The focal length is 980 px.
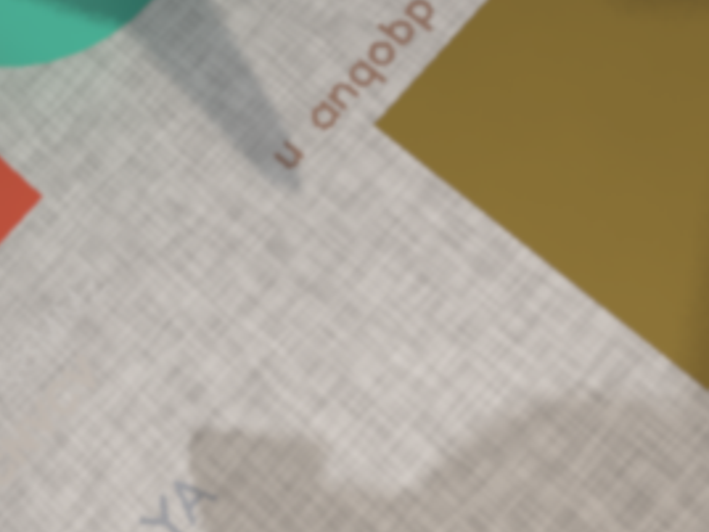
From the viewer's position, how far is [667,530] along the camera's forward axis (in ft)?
0.669

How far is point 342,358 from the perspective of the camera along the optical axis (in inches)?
8.90

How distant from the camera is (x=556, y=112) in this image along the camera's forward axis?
0.235m

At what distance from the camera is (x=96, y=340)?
0.779 feet

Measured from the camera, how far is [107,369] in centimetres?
23.5

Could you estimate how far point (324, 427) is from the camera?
8.75 inches

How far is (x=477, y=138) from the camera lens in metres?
0.236
